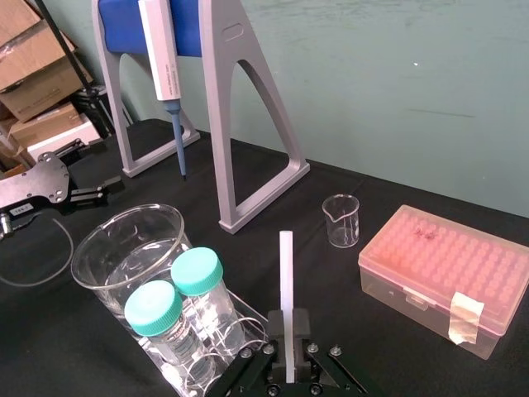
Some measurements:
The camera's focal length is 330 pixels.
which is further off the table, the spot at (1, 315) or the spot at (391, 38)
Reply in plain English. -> Of the spot at (1, 315) and the spot at (391, 38), the spot at (391, 38) is higher.
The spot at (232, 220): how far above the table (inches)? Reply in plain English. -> Measured up from the table, the spot at (232, 220) is at 0.7 in.
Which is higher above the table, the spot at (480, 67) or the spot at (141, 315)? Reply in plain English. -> The one that's higher is the spot at (141, 315).
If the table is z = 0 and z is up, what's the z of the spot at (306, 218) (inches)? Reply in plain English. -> The spot at (306, 218) is 0.0 in above the table.
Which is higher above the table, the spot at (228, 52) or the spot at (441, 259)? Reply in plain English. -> The one that's higher is the spot at (228, 52).
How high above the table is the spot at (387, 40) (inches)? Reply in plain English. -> Measured up from the table, the spot at (387, 40) is at 4.1 in.
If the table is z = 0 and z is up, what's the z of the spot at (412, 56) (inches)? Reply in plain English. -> Measured up from the table, the spot at (412, 56) is at 3.0 in.
